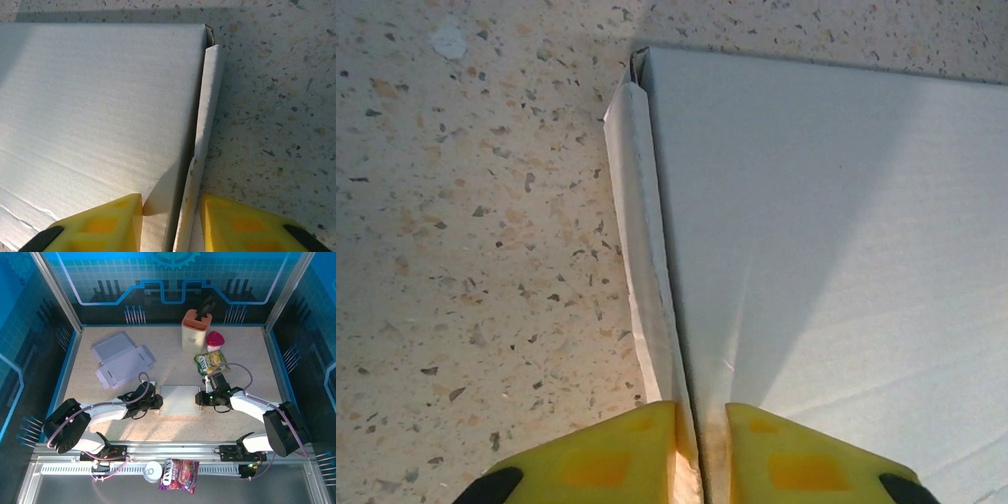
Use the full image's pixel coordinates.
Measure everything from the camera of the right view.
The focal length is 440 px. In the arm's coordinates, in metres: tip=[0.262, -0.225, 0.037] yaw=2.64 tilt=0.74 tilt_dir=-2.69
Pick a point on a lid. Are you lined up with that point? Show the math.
Lid: pixel (838, 223)
Going straight down, the gripper lands at: (699, 427)
Offset right in the picture ~ 0.040 m
Offset up in the picture ~ 0.048 m
Picture right, in the arm's axes = (cos(yaw), sin(yaw)) = (cos(2.64), sin(2.64)) = (-0.877, 0.481)
Picture up, in the arm's axes = (-sin(yaw), cos(yaw)) = (-0.481, -0.877)
Move = offset right * picture right + offset up * picture up = 0.040 * (-0.877, 0.481) + 0.048 * (-0.481, -0.877) = (-0.058, -0.023) m
Goal = tip + move = (0.262, -0.225) + (-0.058, -0.023) = (0.204, -0.248) m
Distance to move = sqrt((-0.058)**2 + (-0.023)**2) = 0.062 m
Lined up (within 0.02 m)? 0.062 >= 0.02, so no
